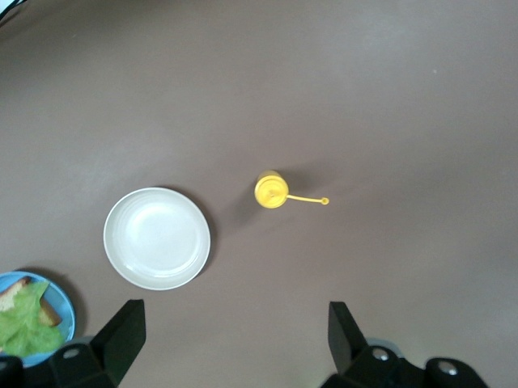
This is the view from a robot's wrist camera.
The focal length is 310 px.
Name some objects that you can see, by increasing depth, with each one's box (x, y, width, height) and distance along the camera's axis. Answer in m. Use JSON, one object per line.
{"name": "yellow squeeze bottle", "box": [255, 171, 74, 38], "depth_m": 0.441}
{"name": "white plate", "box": [104, 188, 106, 102], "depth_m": 0.598}
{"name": "green lettuce leaf", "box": [0, 282, 65, 75], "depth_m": 0.605}
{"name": "blue plate", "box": [0, 271, 76, 97], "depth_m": 0.608}

